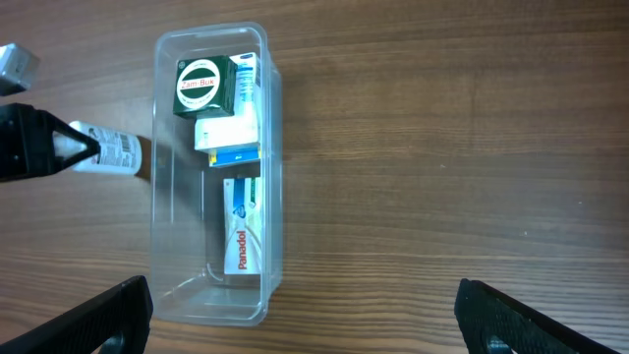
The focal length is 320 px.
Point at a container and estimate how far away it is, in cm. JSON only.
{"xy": [201, 296], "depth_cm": 38.9}
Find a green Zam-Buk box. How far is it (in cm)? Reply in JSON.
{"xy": [206, 74], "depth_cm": 34.4}
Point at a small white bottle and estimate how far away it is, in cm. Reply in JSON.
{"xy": [119, 158], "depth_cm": 42.1}
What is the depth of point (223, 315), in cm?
32.4
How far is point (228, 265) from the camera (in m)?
0.392
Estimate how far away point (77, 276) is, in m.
0.470
